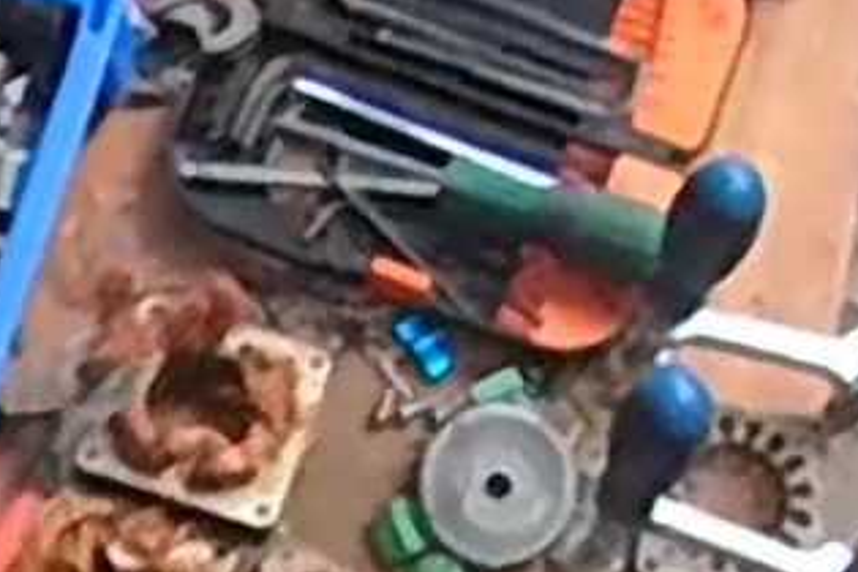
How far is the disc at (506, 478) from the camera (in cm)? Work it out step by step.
Endpoints: (496, 402), (496, 571)
Actual size ≈ 6.9 cm
Apparent size = 571 - 402 = 169 px
Focal length ≈ 2010 px
Distance = focal length * actual size / apparent size = 2010 * 6.9 / 169 = 82.1 cm
